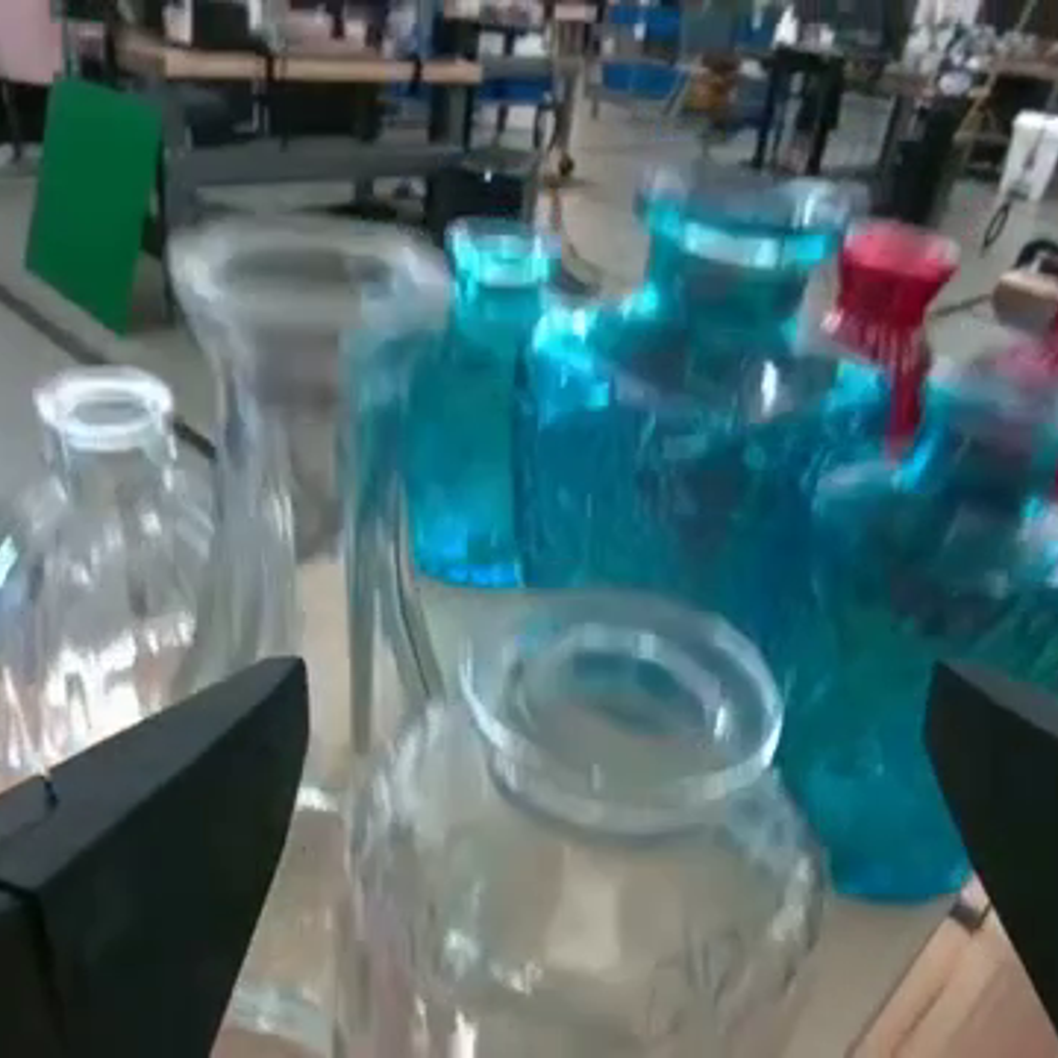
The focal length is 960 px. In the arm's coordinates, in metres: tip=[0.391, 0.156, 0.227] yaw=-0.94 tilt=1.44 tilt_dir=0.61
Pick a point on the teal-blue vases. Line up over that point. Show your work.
Teal-blue vases: pixel (777, 468)
Where the gripper would land: (632, 702)
Error right in the image ≈ 0.040 m
Error up in the image ≈ 0.097 m
Image right, in the arm's axes = (cos(yaw), sin(yaw)) = (cos(-0.94), sin(-0.94)) = (0.590, -0.808)
Image up, in the arm's axes = (-sin(yaw), cos(yaw)) = (0.808, 0.590)
Move = error right · image right + error up · image up = 0.040 · (0.590, -0.808) + 0.097 · (0.808, 0.590) = (0.102, 0.025) m
New position = tip + move = (0.391, 0.156) + (0.102, 0.025) = (0.493, 0.181) m
Length of the move = √(0.102² + 0.025²) = 0.105 m
Lined up before moving (within 0.02 m)? 0.105 ≥ 0.02, so no
